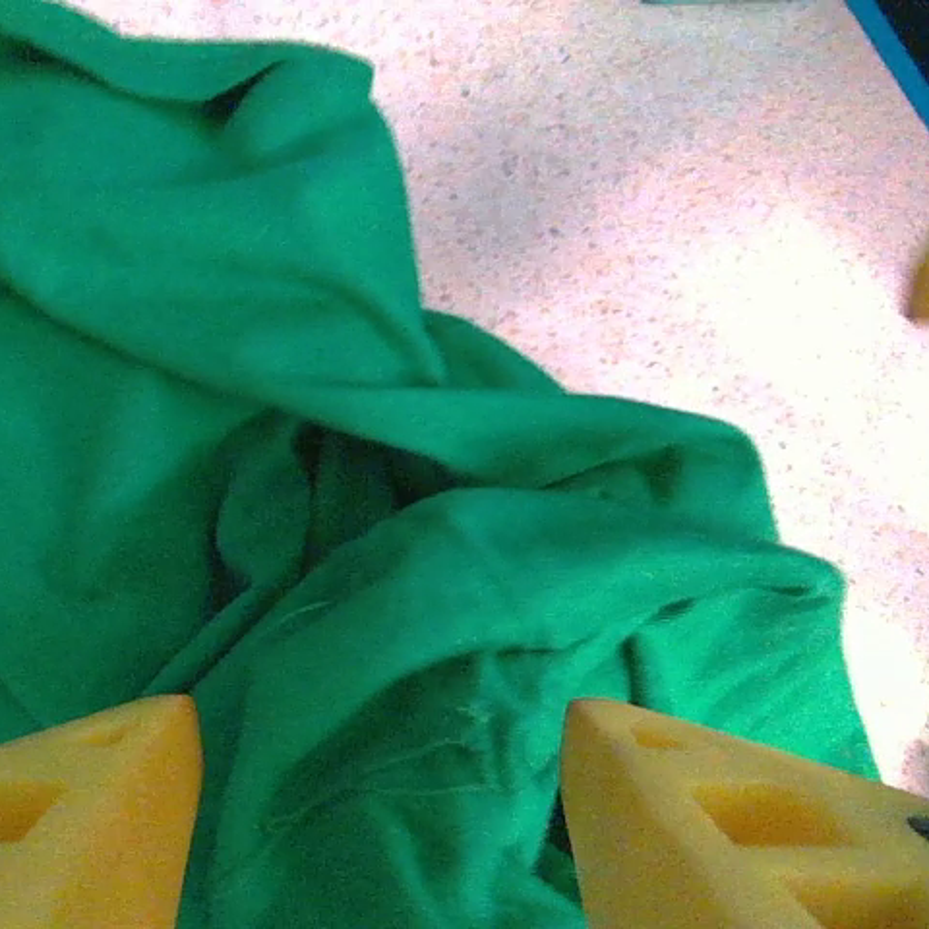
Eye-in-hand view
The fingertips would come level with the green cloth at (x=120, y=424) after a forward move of 8.0 centimeters.
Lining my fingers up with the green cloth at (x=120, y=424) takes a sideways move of 5.6 centimeters left.
